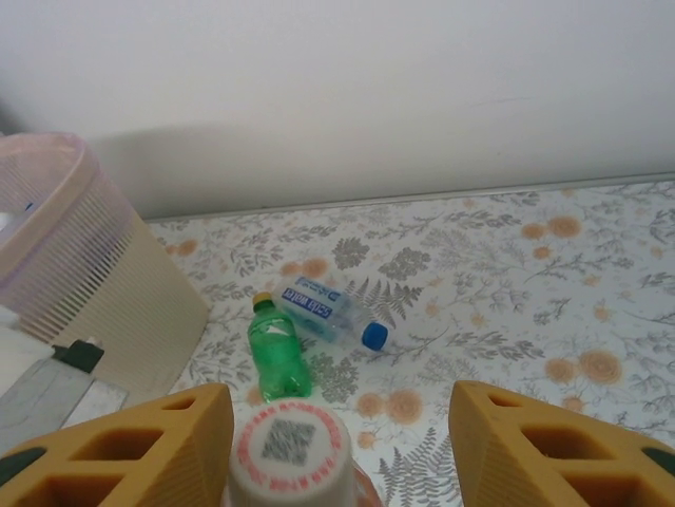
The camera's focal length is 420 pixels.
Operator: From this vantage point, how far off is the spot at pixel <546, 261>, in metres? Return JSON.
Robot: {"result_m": 0.54}
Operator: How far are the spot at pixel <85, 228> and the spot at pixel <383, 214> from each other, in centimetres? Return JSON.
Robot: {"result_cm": 42}
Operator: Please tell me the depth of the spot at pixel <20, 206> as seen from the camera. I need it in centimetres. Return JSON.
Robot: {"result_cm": 56}
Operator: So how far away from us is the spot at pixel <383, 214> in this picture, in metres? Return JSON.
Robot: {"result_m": 0.67}
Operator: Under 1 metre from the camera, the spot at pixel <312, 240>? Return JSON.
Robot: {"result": true}
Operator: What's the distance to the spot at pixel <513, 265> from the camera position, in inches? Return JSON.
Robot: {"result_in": 22}
